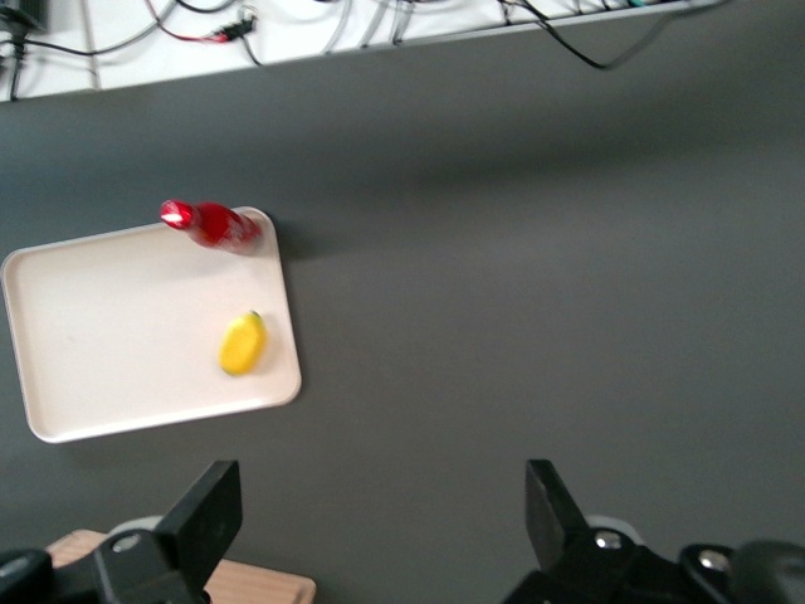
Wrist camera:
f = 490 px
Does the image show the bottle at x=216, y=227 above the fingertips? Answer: yes
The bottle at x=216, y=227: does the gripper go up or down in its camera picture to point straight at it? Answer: up
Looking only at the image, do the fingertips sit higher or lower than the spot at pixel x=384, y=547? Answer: higher
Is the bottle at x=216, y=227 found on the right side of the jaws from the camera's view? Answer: no
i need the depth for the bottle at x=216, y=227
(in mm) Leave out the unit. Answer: 519
